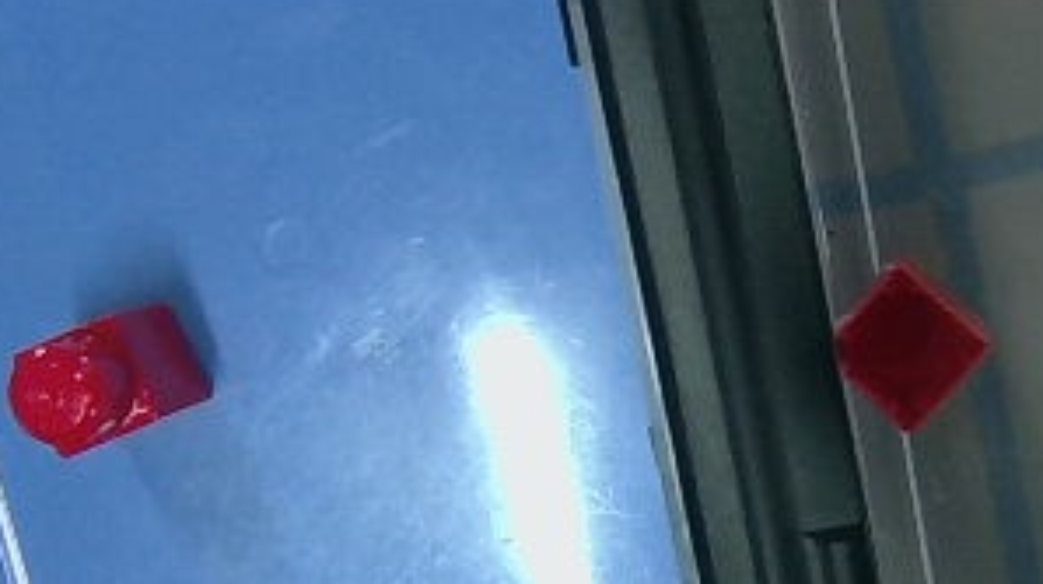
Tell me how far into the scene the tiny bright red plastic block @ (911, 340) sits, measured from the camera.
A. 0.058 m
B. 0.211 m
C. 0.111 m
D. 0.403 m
D. 0.403 m
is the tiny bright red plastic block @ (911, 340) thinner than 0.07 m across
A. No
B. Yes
B. Yes
